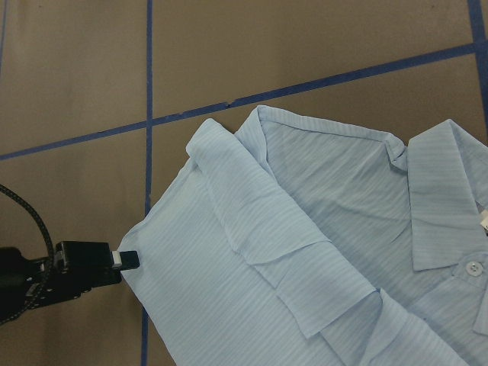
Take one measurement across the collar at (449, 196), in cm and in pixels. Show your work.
Physical size ≈ 12.4 cm
Edge pixels: (445, 121), (453, 264)
Size in the image = √((453 − 445)² + (264 − 121)²) = 143 px
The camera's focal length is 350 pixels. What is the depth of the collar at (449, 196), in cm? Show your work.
Depth = focal length × physical size / size in the image = 350 × 12.4 / 143 = 30.3 cm
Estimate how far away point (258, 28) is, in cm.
43.1
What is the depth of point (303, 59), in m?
0.40
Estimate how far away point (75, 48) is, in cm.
59.6
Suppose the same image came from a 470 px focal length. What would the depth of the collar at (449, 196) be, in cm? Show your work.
Depth = focal length × physical size / size in the image = 470 × 12.4 / 143 = 40.8 cm
